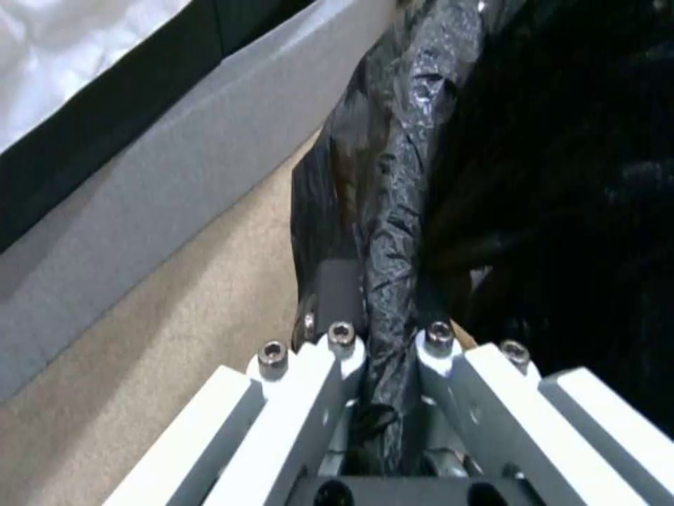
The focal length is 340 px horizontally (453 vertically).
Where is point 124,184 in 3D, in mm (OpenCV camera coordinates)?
(-283, -68, 453)

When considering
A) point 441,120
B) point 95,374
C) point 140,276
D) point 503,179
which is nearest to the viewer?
point 441,120

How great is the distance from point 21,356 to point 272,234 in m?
0.365

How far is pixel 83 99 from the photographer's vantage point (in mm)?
336

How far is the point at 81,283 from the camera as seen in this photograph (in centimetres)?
46.7

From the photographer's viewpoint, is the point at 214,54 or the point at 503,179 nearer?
the point at 503,179

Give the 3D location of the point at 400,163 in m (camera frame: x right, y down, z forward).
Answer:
(0.021, -0.022, 0.114)

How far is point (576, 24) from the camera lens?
0.145m

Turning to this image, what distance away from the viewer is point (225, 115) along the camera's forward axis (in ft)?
1.760

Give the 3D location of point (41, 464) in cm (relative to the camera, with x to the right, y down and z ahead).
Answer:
(-36.8, 19.8, 42.3)

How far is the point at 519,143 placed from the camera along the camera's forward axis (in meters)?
0.178

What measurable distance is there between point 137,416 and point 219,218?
274mm

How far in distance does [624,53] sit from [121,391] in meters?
0.571

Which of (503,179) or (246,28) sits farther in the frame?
(246,28)

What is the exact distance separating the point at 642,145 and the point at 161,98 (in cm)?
48.2

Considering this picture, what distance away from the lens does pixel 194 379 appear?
0.480m

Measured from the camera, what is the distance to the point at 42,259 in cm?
40.9

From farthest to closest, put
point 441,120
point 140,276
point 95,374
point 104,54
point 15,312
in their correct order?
point 140,276
point 95,374
point 15,312
point 104,54
point 441,120

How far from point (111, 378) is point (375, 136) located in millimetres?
508

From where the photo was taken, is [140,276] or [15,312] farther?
[140,276]

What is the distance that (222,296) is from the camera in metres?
0.547

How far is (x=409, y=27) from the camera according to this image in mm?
133

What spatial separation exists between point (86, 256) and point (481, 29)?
0.513 meters
